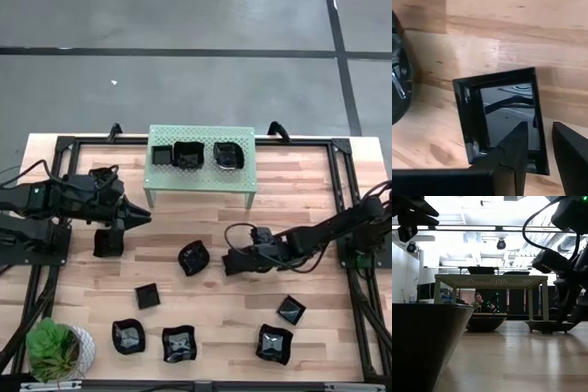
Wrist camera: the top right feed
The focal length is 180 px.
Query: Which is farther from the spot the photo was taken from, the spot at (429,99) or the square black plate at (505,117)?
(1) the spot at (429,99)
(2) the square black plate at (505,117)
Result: 1
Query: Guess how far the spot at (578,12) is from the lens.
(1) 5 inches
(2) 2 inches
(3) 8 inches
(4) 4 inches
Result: 4
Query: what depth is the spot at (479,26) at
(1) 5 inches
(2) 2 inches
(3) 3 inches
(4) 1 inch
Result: 1
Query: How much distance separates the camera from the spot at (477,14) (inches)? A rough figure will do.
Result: 5 inches
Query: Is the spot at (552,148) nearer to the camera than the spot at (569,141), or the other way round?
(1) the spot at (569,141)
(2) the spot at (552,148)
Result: 1
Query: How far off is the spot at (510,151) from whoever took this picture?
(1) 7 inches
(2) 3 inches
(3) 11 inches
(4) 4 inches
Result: 2
